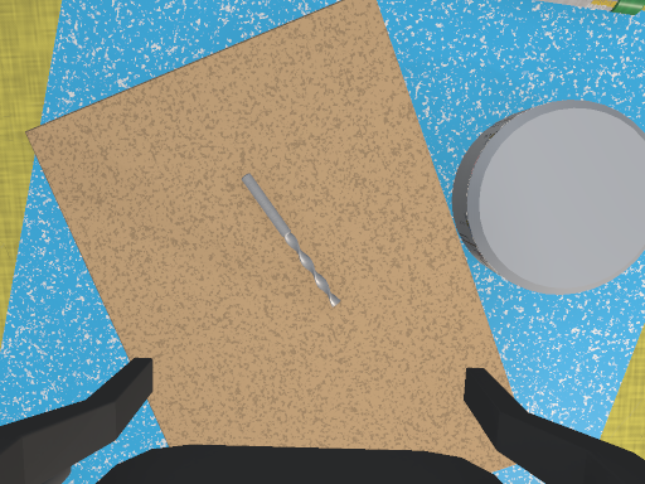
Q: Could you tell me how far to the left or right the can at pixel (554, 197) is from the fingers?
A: Right: 10.4 centimeters.
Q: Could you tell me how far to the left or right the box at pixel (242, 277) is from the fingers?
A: Left: 2.7 centimeters.
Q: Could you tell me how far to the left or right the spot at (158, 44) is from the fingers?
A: Left: 7.5 centimeters.
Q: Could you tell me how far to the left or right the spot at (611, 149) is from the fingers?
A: Right: 12.7 centimeters.
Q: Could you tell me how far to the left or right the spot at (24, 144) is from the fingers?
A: Left: 14.6 centimeters.
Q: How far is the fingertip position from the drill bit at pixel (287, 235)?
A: 5.5 centimeters.
